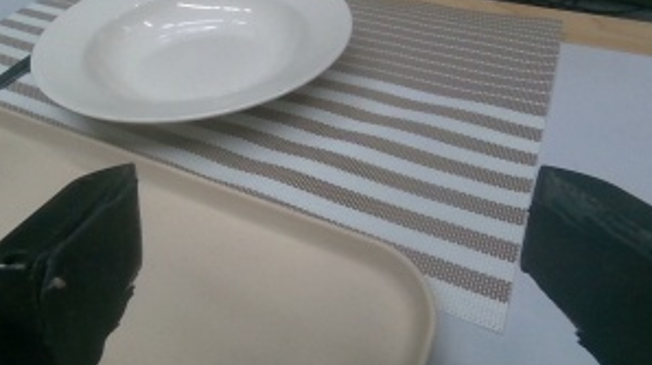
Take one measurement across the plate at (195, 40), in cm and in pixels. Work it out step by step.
Physical span: about 20.6 cm
Edge pixels: (34, 74), (350, 11)
Apparent span = sqrt((350 - 34)^2 + (74 - 11)^2) = 322 px
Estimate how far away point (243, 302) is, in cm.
20.4
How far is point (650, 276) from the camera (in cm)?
6.2
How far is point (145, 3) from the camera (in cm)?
37.5
